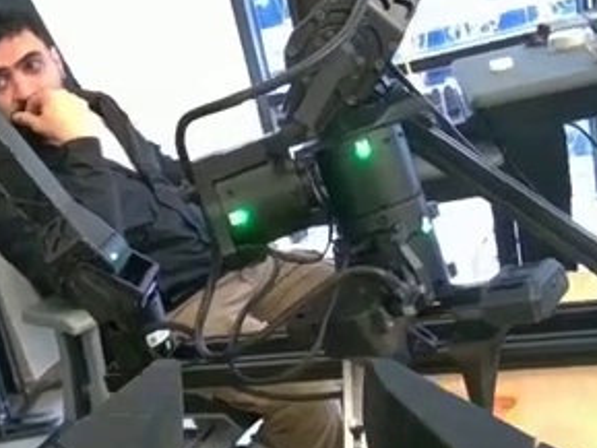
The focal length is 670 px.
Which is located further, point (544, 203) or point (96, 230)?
point (96, 230)

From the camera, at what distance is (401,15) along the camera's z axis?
1.352 ft

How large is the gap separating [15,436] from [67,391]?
3.357ft

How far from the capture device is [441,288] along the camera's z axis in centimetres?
43.6

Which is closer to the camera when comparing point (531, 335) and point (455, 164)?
point (455, 164)

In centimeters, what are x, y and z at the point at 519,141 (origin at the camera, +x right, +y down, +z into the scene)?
(31.2, -11.6, 100.6)

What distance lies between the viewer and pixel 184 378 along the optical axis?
0.628m

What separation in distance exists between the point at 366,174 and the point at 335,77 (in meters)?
0.061

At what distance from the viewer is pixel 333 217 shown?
0.434 meters

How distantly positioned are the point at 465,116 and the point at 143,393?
3.226ft

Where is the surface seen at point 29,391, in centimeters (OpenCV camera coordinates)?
(-103.4, 64.3, 243.0)

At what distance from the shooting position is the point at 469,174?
1.665ft

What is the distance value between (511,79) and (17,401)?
210.0 centimetres

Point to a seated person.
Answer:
[106,207]

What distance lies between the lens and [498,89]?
1011 mm

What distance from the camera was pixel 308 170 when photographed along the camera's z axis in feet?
1.399

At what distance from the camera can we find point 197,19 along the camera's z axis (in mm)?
2963

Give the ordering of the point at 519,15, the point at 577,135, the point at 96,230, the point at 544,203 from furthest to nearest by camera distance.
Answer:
the point at 519,15, the point at 577,135, the point at 96,230, the point at 544,203
